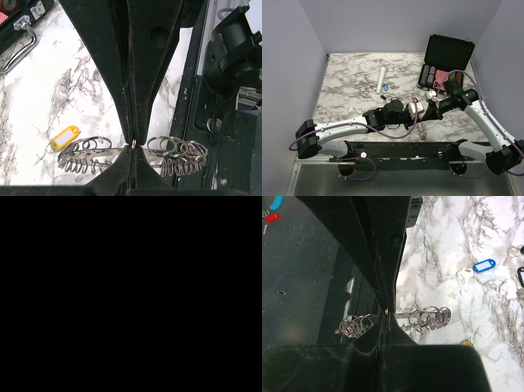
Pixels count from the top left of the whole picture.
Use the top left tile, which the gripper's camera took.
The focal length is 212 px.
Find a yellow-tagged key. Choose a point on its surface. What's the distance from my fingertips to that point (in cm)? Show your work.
Where the fingertips would meet: at (133, 151), depth ≈ 14.9 cm
Yellow-tagged key: at (64, 138), depth ≈ 34.5 cm
Forward = object depth - fingertip depth = 34.5 - 14.9 = 19.6 cm
Right of the fingertips ≈ -12.1 cm
Down from the fingertips ≈ 0.3 cm
Total distance = √(forward² + right² + down²) = √(19.6² + (-12.1)² + 0.3²) = 23.0 cm
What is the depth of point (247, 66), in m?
0.280
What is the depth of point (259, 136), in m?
0.384
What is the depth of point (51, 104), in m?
0.365
